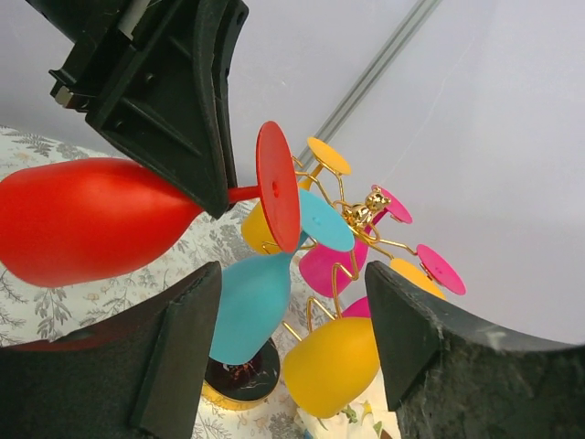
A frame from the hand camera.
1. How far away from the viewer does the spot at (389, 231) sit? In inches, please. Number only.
31.1
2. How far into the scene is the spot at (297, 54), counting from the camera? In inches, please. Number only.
30.5
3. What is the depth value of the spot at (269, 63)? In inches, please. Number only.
30.1
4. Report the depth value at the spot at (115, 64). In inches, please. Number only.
7.1
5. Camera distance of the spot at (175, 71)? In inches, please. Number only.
7.0
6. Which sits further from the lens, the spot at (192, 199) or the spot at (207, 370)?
spot at (207, 370)
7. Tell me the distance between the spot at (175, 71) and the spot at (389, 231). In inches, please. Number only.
26.5
